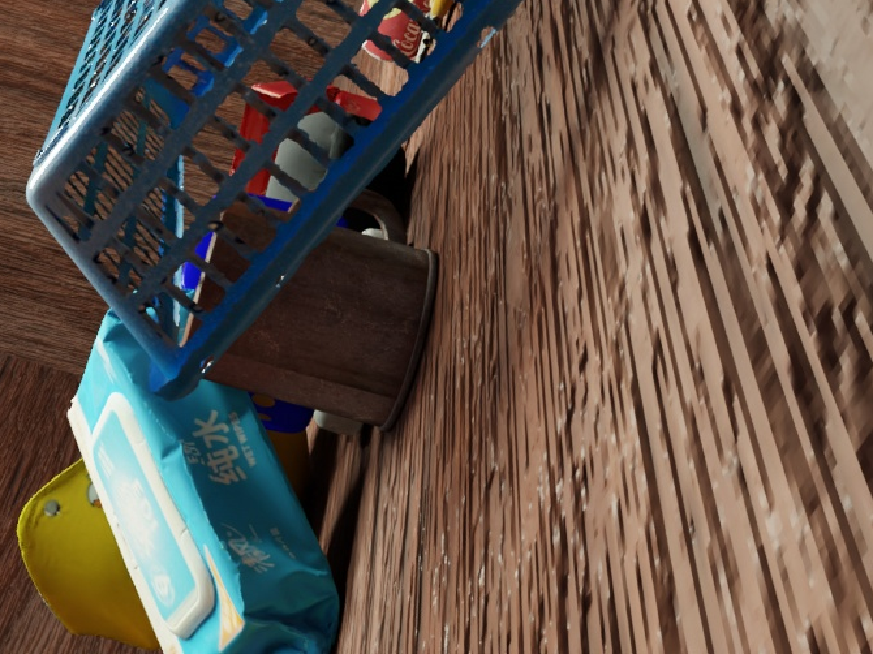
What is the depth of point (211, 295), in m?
0.651
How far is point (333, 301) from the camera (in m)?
0.532
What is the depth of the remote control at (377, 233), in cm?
65.8
